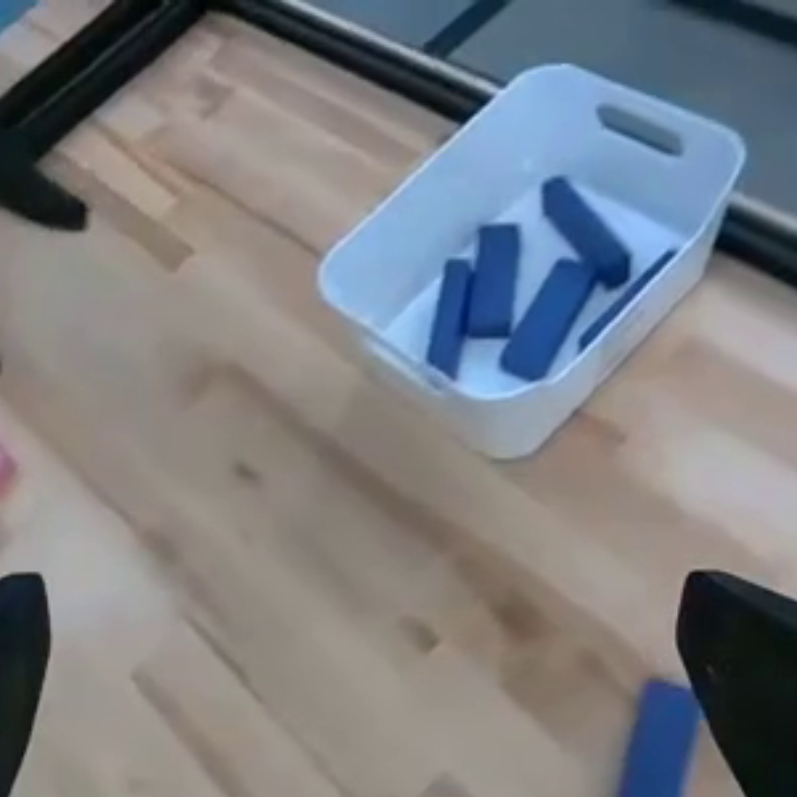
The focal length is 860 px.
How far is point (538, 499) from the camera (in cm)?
45.3
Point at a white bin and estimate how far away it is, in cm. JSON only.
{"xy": [652, 160], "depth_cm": 47.1}
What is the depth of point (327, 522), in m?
0.483
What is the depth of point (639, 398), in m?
0.463
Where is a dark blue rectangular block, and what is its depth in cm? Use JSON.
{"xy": [451, 303], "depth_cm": 49.4}
